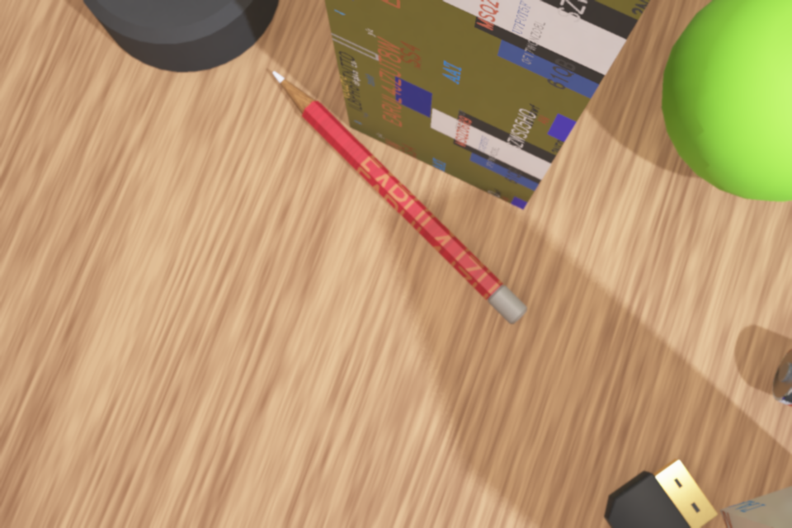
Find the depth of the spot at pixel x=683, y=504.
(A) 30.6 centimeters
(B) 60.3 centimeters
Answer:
(A)
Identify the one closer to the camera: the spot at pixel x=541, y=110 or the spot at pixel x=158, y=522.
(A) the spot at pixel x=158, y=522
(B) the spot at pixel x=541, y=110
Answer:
(B)
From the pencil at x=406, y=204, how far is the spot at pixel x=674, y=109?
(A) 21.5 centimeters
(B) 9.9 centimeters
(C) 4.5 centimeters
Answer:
(B)
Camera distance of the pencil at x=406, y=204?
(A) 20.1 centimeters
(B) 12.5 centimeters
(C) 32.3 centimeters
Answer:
(C)
